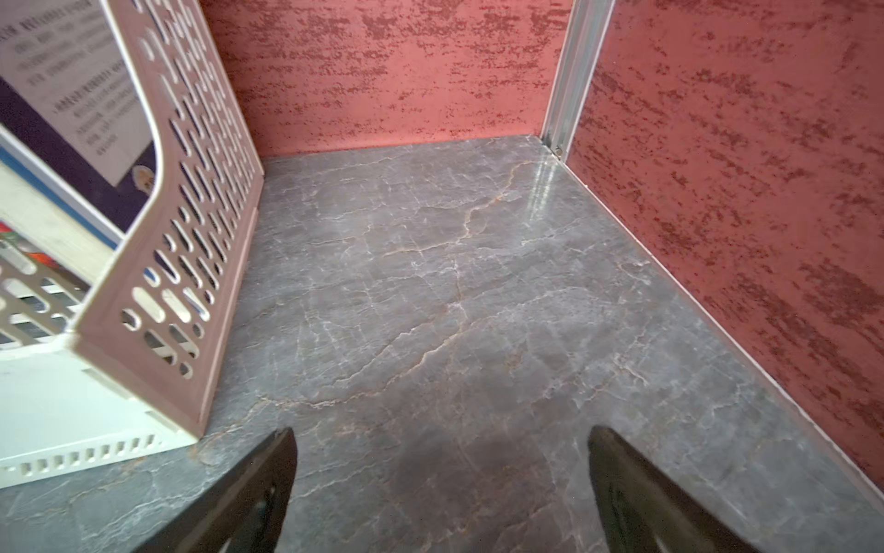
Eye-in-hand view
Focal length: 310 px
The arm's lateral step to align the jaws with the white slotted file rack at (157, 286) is 140 millimetres to the left.
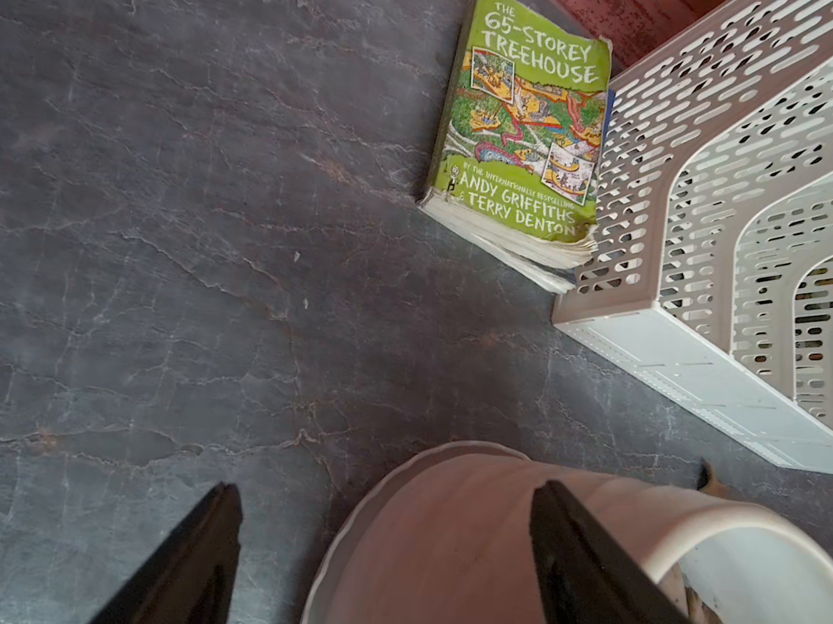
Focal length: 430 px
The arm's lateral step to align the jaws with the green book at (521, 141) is 104 millimetres to the right.
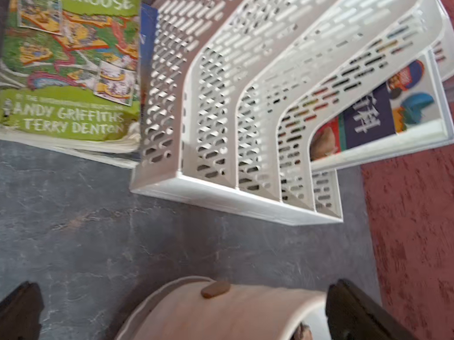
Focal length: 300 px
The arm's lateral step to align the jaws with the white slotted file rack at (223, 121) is 48 millimetres to the right.
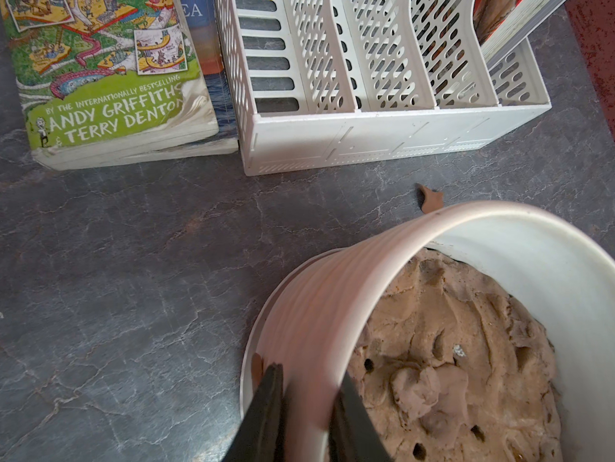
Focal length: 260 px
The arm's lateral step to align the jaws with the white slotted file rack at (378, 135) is 68 millimetres to the right.
